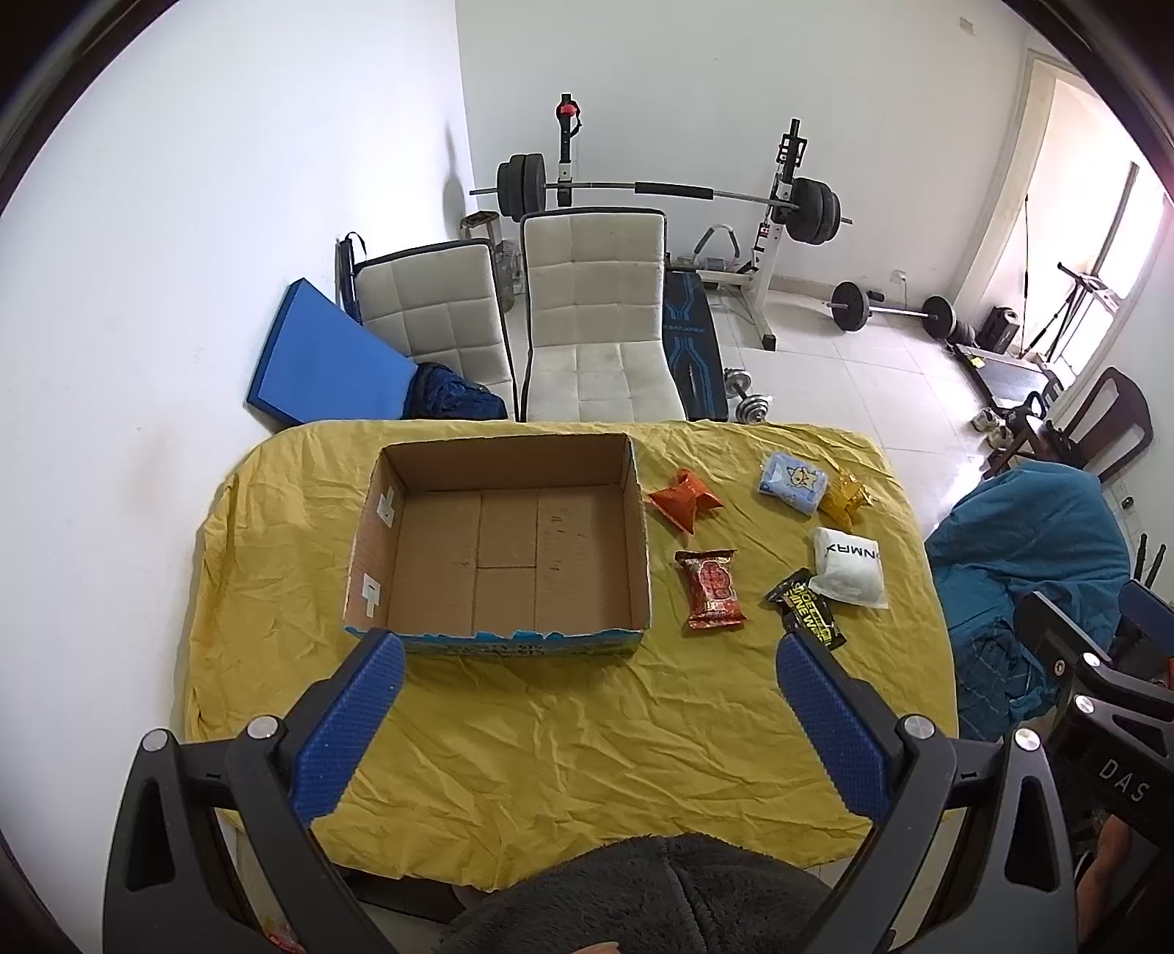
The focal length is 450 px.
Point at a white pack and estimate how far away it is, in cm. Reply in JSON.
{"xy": [849, 567], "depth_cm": 53.7}
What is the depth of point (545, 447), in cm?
56.8
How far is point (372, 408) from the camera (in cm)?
93.2
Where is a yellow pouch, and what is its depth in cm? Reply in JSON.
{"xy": [843, 497], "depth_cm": 60.4}
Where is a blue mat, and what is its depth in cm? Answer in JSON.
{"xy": [322, 360], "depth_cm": 78.3}
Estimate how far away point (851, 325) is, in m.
2.032
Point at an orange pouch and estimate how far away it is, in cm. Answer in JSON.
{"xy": [684, 501], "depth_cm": 60.4}
